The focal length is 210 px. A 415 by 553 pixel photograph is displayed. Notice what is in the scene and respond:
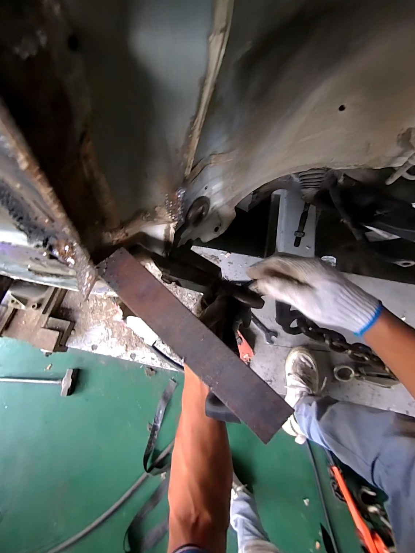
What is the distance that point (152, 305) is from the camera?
0.252m

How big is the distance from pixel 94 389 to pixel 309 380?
1.179 meters

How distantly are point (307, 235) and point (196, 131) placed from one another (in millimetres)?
873

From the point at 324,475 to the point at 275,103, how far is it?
152.0cm

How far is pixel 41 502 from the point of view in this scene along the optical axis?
108.4 centimetres

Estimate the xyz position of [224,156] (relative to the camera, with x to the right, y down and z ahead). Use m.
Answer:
(0.030, -0.208, 0.362)

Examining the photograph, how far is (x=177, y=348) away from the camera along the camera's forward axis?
239mm

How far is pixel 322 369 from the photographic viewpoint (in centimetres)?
72.9

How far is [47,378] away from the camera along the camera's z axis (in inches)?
48.05

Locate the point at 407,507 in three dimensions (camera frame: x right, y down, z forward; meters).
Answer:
(0.289, 0.335, 0.304)

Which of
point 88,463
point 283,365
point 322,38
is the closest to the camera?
point 322,38

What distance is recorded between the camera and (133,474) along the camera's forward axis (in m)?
1.062

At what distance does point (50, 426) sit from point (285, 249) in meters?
1.597

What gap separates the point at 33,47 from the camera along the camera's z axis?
8.0 centimetres

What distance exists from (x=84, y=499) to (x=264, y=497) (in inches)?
35.93

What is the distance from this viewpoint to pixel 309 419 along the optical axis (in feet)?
1.822

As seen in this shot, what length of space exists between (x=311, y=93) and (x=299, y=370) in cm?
69.3

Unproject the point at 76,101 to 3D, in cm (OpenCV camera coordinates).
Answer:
(-6.7, -9.0, 10.7)

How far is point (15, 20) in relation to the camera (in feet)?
0.234

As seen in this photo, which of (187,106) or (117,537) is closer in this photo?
(187,106)

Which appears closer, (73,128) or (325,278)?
(73,128)

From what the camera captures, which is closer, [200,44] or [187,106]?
[200,44]

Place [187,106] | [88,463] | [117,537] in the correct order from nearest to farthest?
[187,106] → [117,537] → [88,463]
